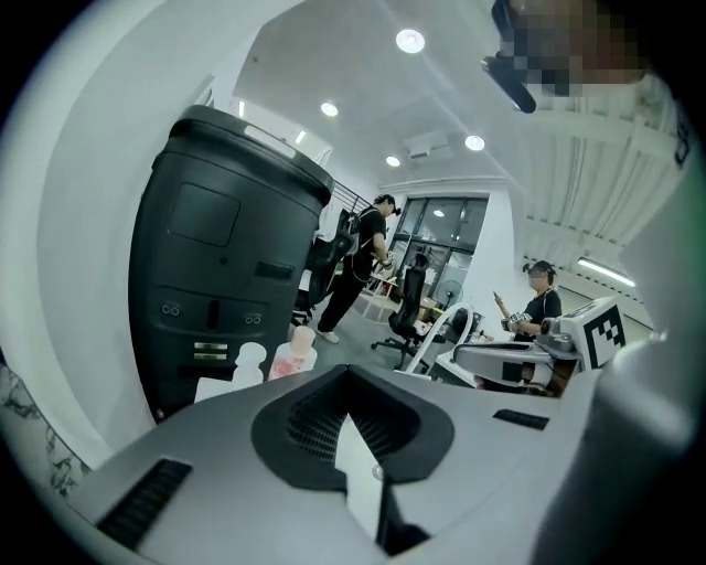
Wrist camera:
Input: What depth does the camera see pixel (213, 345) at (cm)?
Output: 38.6
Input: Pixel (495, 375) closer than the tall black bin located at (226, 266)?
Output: Yep.
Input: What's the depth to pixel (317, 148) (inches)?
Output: 186.9
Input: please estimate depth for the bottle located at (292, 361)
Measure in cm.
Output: 21.5
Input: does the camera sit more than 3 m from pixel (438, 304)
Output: Yep.
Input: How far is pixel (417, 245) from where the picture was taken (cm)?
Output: 549.7
